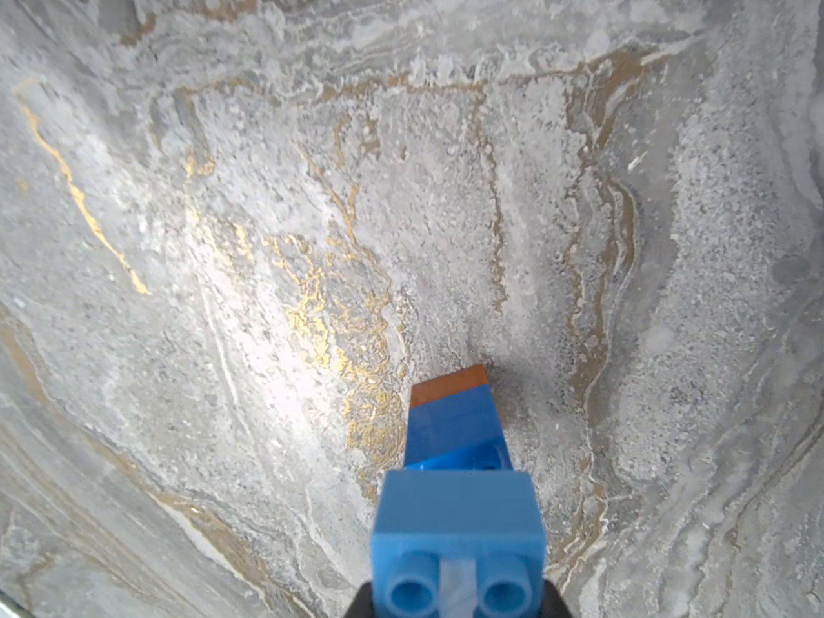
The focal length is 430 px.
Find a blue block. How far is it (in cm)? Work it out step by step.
Pixel: (460, 542)
Edge pixels: (376, 612), (537, 613)
Size in the image = √((537 − 376)² + (613 − 612)²) = 161 px
Real size ≈ 3.0 cm
Depth = focal length × real size / size in the image = 430 × 3.0 / 161 = 8.0 cm
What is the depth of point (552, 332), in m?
0.179
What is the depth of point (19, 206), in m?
0.151
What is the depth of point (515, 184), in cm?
16.0
